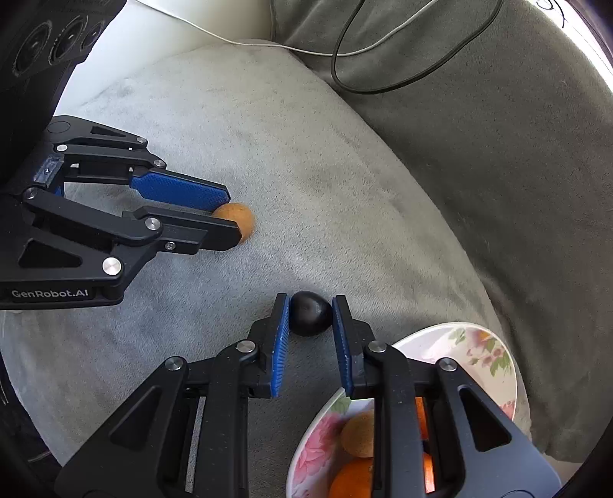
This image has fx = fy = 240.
the depth at point (x=409, y=330) in metres? Just the number. -> 0.135
How far is point (x=431, y=225) from where the picture was taken in metres? Just the number. -> 0.168
How far does the camera sit from point (x=226, y=373) in metres? Just the number. -> 0.063
How much distance separates the camera from point (x=127, y=154) in metres? Just the number. -> 0.095
camera to point (x=509, y=212) distance pls
(Unit: metres) Just the number. -> 0.136
